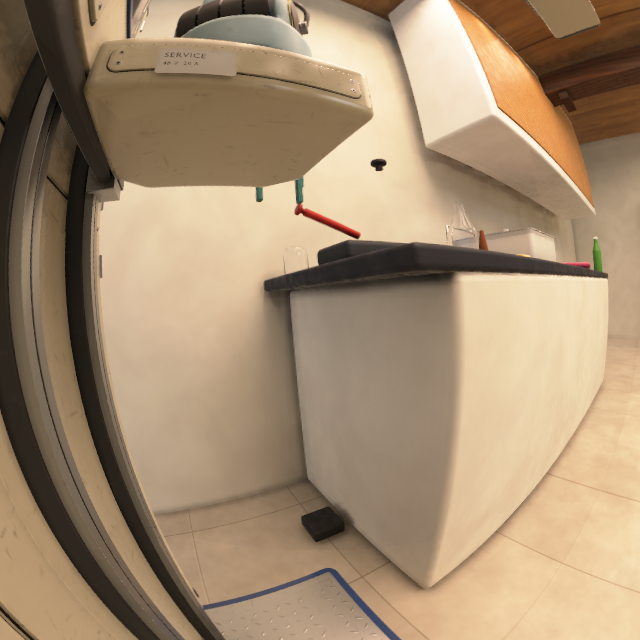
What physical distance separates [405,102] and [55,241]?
1.943m

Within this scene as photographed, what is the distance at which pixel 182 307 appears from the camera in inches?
37.51

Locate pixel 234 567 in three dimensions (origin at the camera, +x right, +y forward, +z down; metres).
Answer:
(-0.273, 0.675, 0.791)

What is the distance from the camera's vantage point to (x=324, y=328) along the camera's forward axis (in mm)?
900

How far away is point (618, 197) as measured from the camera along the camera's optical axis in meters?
2.324

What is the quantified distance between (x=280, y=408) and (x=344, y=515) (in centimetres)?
49.6

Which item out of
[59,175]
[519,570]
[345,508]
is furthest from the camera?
[345,508]

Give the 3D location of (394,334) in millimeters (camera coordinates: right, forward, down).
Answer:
(160, 617, 31)

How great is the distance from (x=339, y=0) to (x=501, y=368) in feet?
8.018

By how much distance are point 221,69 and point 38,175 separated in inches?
4.86

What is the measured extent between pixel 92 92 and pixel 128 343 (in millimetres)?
961

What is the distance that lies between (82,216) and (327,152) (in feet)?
0.785

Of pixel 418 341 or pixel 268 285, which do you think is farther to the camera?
pixel 268 285

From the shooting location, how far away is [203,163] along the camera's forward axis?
225mm

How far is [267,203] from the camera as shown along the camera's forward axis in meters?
1.077

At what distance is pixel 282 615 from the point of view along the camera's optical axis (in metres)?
0.400

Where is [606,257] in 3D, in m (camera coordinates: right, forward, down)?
(4.117, 2.711, -0.898)

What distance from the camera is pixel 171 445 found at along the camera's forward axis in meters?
0.938

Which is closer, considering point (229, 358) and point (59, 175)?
point (59, 175)

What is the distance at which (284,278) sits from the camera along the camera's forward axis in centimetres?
88.1

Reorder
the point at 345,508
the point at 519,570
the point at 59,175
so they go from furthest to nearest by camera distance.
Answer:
the point at 345,508 → the point at 519,570 → the point at 59,175

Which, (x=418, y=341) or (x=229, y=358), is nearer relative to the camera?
(x=418, y=341)

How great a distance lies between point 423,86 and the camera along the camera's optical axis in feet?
4.019
